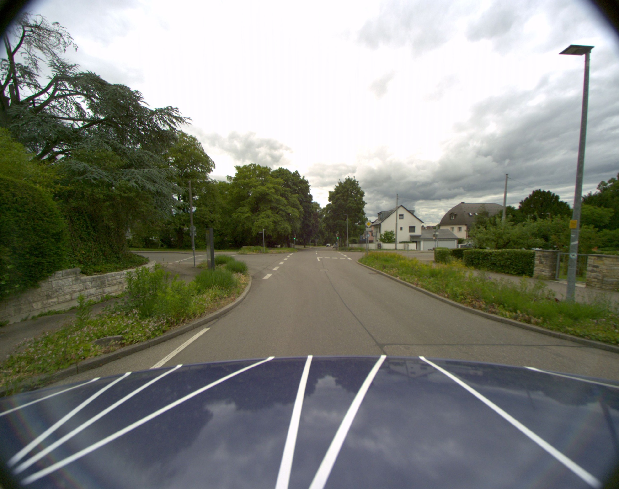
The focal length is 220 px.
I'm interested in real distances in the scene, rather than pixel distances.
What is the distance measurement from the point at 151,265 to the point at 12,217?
719 cm

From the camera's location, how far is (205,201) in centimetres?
3111

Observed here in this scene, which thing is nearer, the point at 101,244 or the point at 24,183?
the point at 24,183

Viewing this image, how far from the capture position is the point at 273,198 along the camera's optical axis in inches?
1401

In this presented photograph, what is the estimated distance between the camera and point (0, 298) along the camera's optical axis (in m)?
3.96

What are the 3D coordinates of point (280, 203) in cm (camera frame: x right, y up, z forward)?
(-537, 771, 3898)

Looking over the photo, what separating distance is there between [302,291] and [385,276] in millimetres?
5000

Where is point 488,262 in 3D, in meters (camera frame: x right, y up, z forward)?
(9.73, -0.86, 11.87)

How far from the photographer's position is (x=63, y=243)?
201 inches

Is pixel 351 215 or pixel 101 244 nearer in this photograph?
pixel 101 244

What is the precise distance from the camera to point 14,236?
4.12 metres

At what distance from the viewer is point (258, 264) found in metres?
16.8

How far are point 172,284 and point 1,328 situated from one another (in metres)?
2.97

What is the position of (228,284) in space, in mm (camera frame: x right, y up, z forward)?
(-2607, -1193, 6926)

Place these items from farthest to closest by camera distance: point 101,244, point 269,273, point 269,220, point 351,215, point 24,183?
point 351,215, point 269,220, point 269,273, point 101,244, point 24,183

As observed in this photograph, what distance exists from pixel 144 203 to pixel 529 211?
61.1m

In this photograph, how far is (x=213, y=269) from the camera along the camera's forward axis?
38.9ft

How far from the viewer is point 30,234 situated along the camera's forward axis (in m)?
4.30

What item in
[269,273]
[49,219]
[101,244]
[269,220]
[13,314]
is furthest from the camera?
[269,220]

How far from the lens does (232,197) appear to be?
38041 millimetres

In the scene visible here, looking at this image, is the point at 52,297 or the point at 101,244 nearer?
the point at 52,297

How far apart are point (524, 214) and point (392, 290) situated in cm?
4869

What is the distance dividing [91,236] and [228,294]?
5.18 meters
